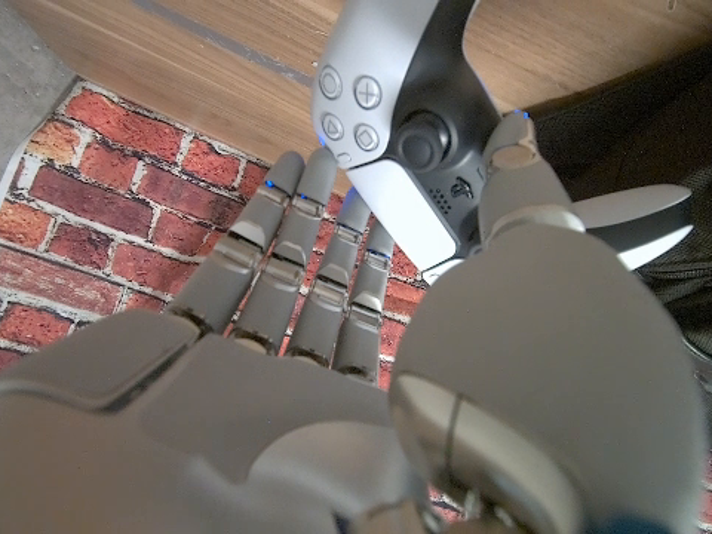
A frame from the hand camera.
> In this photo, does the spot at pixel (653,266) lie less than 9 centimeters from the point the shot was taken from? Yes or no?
no
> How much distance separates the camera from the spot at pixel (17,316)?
approx. 51.4 centimeters
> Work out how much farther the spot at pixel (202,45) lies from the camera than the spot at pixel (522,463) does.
approx. 32.0 centimeters
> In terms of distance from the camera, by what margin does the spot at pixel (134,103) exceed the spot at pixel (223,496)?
approx. 51.6 centimeters
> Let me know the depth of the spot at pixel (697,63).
approx. 20.2 centimeters
